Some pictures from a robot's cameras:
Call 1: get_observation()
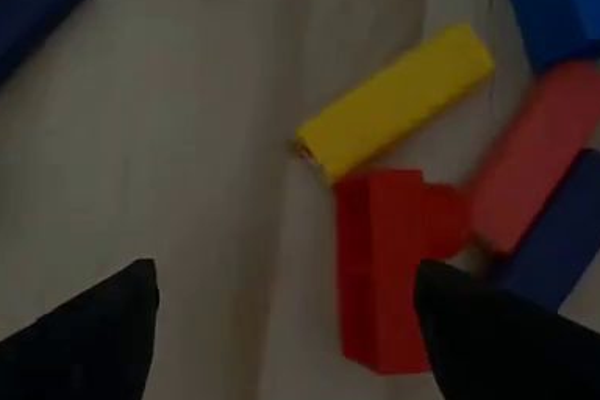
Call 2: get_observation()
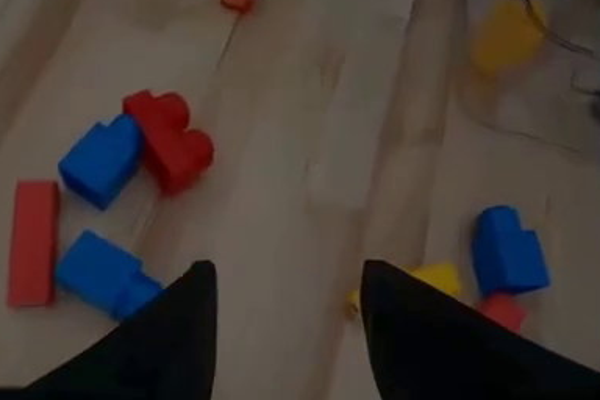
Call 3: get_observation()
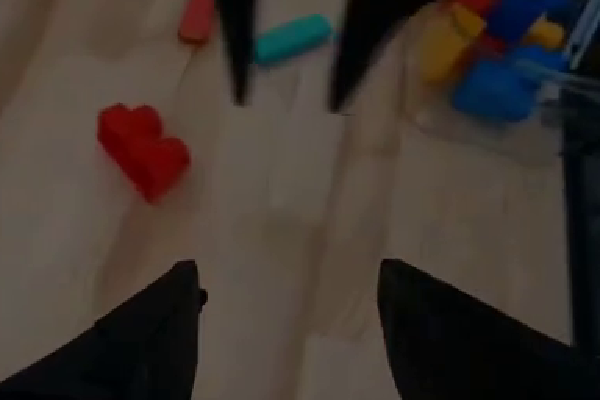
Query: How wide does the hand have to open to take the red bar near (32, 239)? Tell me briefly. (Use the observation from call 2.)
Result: 2.6 centimetres wide.
